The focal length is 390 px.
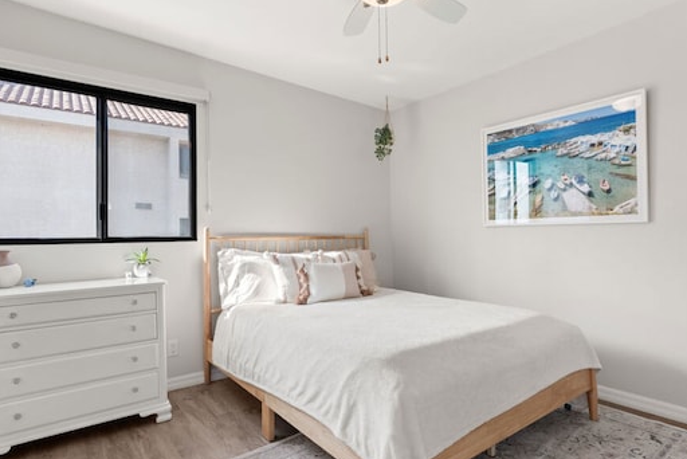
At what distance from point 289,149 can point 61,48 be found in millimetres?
1715

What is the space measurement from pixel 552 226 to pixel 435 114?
162 centimetres

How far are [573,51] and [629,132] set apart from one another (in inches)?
30.4

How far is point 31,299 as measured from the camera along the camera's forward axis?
2165 mm

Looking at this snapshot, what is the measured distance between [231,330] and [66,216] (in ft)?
4.32

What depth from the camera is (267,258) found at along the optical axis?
9.95ft

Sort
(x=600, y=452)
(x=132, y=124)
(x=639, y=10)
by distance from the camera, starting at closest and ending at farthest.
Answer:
(x=600, y=452)
(x=639, y=10)
(x=132, y=124)

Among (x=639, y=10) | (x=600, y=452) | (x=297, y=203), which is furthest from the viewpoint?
(x=297, y=203)

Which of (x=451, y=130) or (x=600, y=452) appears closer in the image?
(x=600, y=452)

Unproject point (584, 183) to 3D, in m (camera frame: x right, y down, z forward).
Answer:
(1.75, -0.33, 2.76)

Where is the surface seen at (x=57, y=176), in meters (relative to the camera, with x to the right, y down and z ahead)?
(-1.88, -0.34, 2.69)

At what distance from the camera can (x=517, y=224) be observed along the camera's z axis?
3.20m

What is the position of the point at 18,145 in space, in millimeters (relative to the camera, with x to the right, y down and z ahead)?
(-2029, -521, 2581)

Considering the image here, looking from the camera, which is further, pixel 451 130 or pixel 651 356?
pixel 451 130

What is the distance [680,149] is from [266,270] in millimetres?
2851

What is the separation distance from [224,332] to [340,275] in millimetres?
921

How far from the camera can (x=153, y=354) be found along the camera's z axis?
2.49m

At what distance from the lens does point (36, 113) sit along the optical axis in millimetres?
2649

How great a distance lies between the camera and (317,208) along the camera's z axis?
385 centimetres

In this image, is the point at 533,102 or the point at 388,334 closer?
the point at 388,334

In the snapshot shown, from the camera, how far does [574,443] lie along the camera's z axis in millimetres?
2058

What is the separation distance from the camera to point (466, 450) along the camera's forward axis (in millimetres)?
1641

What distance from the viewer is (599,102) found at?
2.67 meters
